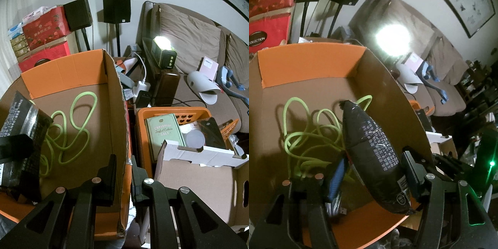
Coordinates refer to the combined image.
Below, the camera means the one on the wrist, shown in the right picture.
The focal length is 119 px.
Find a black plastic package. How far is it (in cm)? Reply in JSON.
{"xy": [374, 153], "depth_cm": 9.9}
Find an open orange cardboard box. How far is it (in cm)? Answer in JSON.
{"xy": [309, 59], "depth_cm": 18.1}
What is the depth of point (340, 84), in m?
0.261
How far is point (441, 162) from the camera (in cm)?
17.1
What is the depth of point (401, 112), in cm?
21.1
